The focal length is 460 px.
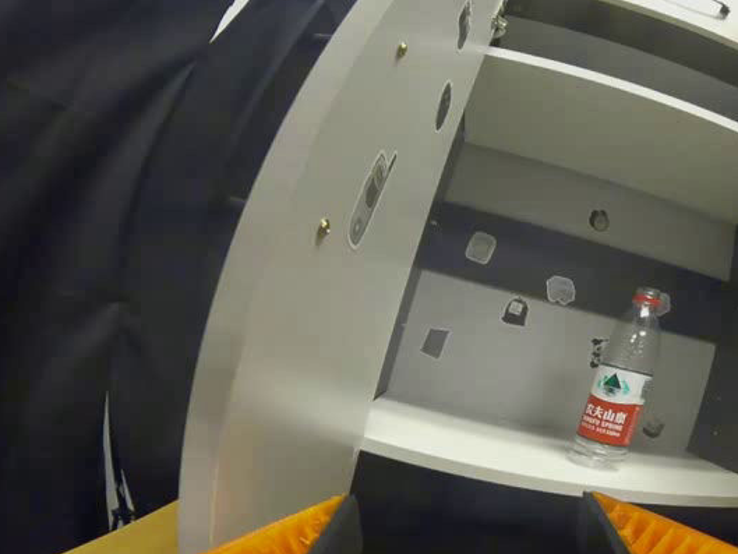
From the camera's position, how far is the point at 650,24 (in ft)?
1.283

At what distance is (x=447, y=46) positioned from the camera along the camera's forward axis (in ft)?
0.803

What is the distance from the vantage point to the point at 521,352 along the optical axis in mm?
613

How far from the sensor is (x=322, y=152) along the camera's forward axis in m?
0.147

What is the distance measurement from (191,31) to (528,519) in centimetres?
132.6

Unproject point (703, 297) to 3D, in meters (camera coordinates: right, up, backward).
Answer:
(0.523, -0.036, -0.559)

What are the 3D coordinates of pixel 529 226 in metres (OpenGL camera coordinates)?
(0.236, 0.087, -0.629)

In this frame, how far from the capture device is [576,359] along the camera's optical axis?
0.595 meters

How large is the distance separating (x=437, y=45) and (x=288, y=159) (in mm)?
152

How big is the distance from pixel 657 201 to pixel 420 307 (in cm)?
42.7

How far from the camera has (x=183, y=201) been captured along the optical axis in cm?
92.2

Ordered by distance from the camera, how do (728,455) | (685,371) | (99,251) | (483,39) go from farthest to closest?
(99,251), (685,371), (728,455), (483,39)

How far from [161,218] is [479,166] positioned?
67.5cm

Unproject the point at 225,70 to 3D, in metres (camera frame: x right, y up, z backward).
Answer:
(-0.385, 0.567, -0.961)

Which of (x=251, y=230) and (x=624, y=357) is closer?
(x=251, y=230)

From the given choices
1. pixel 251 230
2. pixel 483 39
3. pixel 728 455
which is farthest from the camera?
pixel 728 455

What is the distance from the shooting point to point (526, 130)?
55.4cm

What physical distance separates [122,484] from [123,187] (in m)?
0.743

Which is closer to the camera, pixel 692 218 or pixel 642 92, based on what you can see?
pixel 642 92

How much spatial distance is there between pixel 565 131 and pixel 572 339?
1.118 feet

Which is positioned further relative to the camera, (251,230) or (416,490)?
(416,490)

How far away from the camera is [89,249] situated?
756mm

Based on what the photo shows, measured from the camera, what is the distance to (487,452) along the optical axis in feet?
1.288
